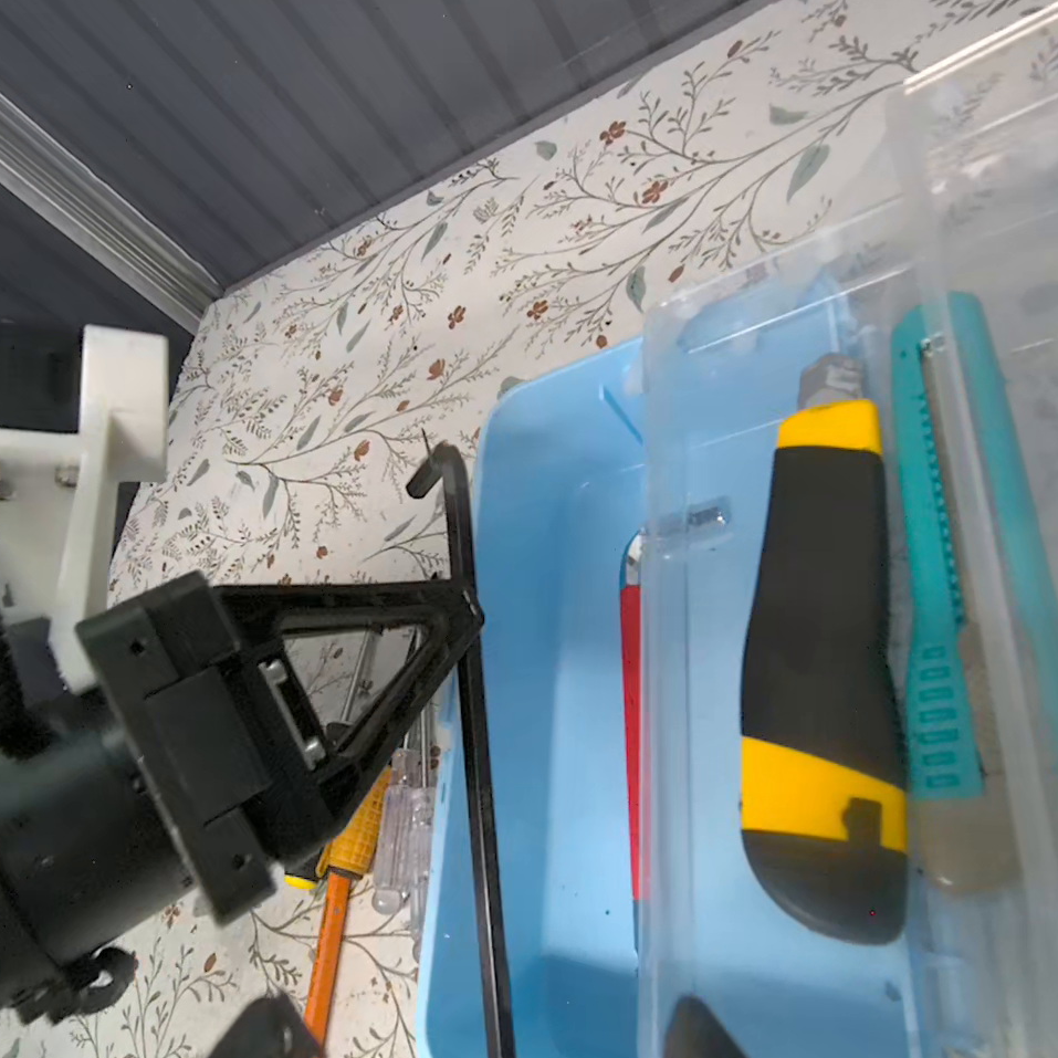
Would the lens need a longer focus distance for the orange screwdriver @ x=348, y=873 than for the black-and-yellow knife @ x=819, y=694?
Yes
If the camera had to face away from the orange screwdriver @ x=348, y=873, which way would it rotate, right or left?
Right
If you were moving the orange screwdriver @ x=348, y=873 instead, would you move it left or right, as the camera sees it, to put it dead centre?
Right
